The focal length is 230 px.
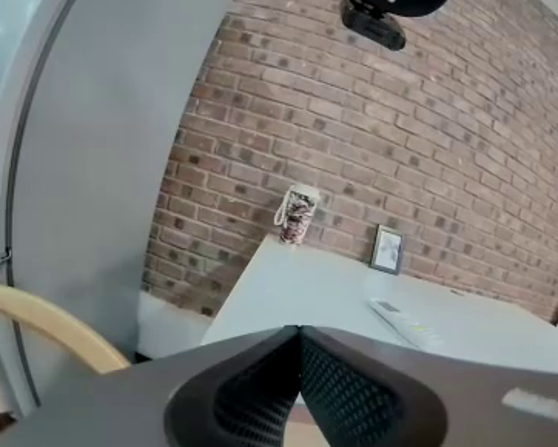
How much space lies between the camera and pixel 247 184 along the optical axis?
744mm

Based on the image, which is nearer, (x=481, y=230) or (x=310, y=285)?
(x=310, y=285)

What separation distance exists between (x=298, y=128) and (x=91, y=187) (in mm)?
584

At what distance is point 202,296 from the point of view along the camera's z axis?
81.2 cm

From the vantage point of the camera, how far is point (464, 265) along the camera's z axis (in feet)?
2.48

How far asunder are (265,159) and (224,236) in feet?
0.95

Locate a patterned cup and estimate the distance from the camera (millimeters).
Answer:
[298,213], 639 millimeters

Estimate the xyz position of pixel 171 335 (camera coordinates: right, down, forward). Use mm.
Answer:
(-425, 441, 838)

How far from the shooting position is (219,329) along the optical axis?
232mm

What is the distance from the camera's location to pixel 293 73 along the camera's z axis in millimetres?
681

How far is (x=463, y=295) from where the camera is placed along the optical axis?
2.265ft

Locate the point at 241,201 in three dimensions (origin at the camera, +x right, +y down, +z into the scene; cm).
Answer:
(-12.3, -7.3, 75.3)

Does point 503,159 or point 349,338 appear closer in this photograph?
point 349,338

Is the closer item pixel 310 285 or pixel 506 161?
pixel 310 285

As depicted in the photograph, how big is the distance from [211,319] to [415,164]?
917 millimetres

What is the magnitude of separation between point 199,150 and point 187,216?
226mm

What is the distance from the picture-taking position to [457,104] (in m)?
0.66

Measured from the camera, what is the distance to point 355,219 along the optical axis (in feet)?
2.45
